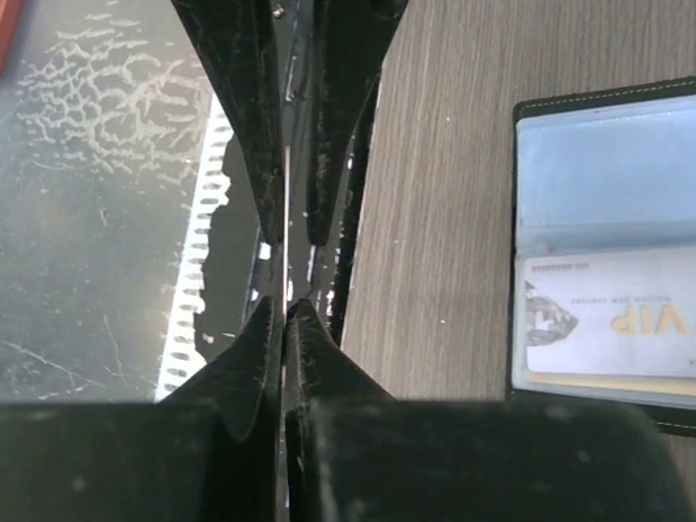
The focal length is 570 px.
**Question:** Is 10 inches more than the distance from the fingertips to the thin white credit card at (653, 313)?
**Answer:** Yes.

